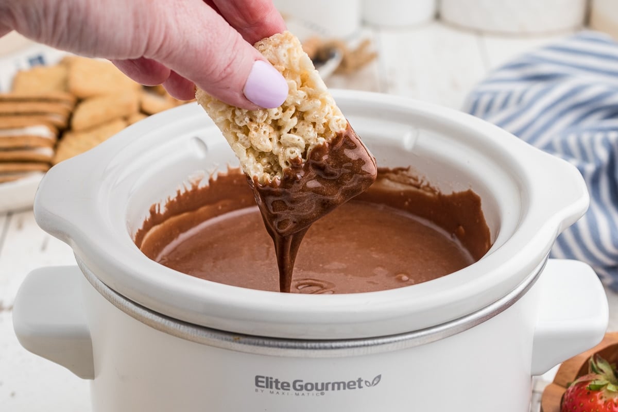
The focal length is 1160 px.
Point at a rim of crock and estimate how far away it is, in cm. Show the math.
Position in the image: (297, 313)
Opposite edges: (49, 232), (587, 206)
Apparent size = √((587 - 49)² + (232 - 206)²) = 539 px
Real size ≈ 20.0 cm
Depth = focal length · real size / apparent size = 1160 · 20.0 / 539 = 43.0 cm
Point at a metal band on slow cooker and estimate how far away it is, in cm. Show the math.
Position in the image: (305, 344)
Opposite edges: (86, 277), (513, 303)
Apparent size = √((513 - 86)² + (303 - 277)²) = 428 px
Real size ≈ 15.3 cm
Depth = focal length · real size / apparent size = 1160 · 15.3 / 428 = 41.5 cm
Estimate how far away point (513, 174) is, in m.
0.492
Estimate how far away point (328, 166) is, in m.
0.467
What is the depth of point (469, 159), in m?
0.520
